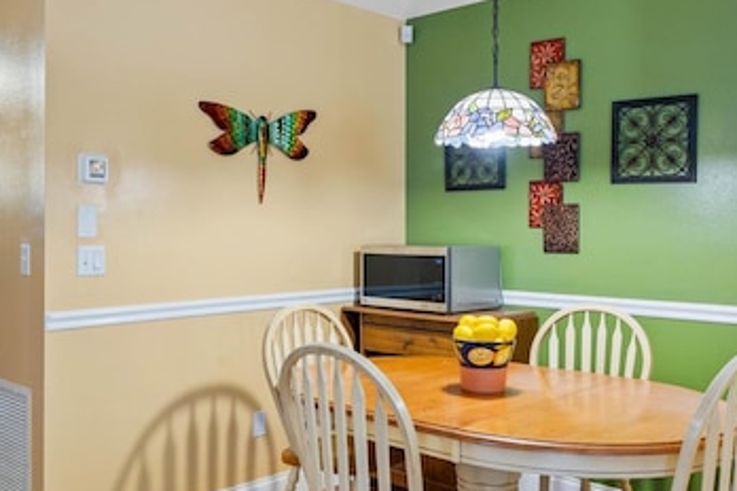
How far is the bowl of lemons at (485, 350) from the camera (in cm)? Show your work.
Edge pixels: (484, 315), (484, 395)
True size ≈ 23.8 cm
Size in the image = 395 - 315 = 80 px
Focal length ≈ 760 px
Distance = focal length · true size / size in the image = 760 · 23.8 / 80 = 226.1 cm
